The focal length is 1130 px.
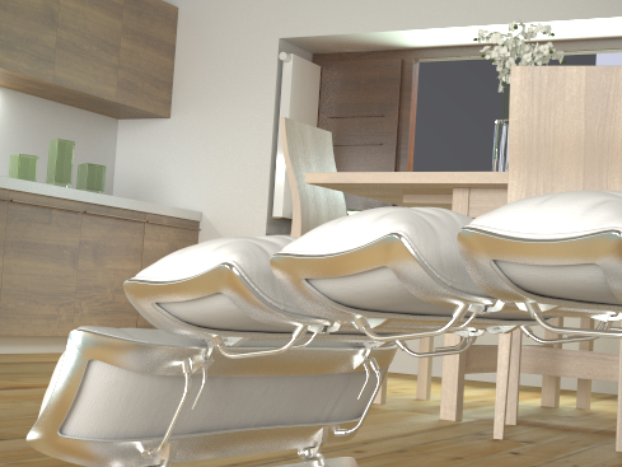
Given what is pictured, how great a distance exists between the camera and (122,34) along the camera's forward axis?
6.17 m

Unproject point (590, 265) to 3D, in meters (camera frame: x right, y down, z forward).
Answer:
(0.19, 0.02, 0.77)

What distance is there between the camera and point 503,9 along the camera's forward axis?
5.68 m

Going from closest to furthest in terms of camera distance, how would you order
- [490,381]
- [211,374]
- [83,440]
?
[83,440] → [211,374] → [490,381]

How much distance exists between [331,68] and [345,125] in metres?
0.36

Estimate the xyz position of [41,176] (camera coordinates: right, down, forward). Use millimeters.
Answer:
(-1485, -315, 6183)

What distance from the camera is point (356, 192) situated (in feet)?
12.8

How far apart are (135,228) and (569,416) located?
9.12 feet

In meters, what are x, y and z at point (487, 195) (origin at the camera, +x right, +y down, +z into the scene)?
(0.54, -0.12, 3.48)

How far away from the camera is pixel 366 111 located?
6.40 meters

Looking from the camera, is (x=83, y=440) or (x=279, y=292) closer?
(x=279, y=292)

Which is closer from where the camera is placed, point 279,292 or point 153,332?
point 279,292

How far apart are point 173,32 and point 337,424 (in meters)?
5.47

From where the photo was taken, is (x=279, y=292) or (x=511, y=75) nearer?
(x=279, y=292)

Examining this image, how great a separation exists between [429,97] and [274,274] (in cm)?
550

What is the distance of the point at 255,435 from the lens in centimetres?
123

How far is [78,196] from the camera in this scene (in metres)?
5.47

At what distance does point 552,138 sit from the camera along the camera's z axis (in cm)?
308

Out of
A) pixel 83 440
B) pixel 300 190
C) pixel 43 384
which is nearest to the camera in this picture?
pixel 83 440

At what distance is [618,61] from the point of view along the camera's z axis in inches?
229

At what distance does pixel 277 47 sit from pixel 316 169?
2.11 metres

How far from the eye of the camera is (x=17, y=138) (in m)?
6.01
